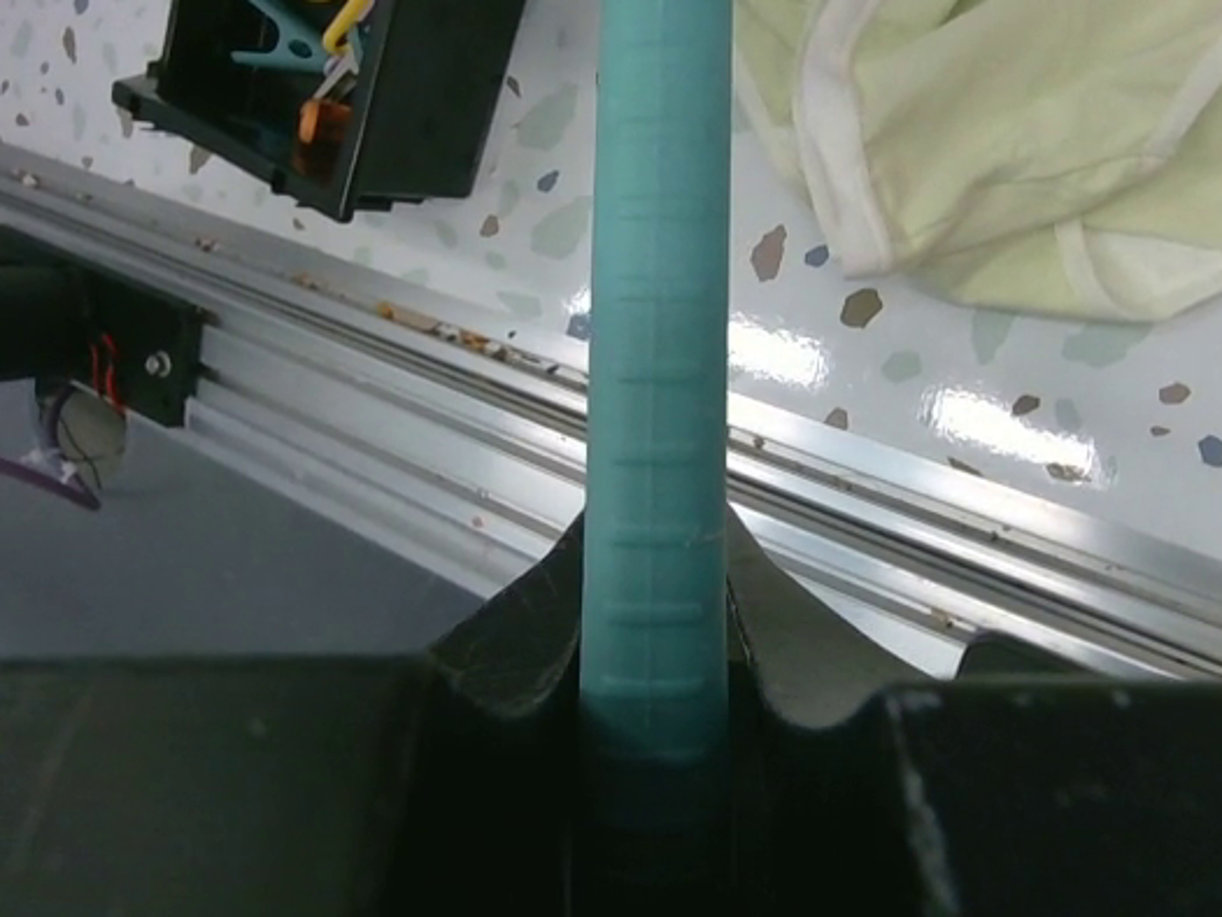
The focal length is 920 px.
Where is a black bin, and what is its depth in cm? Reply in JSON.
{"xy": [448, 8], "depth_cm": 32.8}
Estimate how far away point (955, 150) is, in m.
0.29
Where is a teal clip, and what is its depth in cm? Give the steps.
Position in the image: (296, 50)
Edge pixels: (277, 70), (290, 11)
Size in pixels = sqrt((290 - 277)^2 + (70 - 11)^2) = 60 px
Actual size ≈ 2.6 cm
Depth = focal length * actual size / size in pixels = 920 * 2.6 / 60 = 39.9 cm
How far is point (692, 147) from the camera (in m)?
0.07
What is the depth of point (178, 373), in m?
0.48
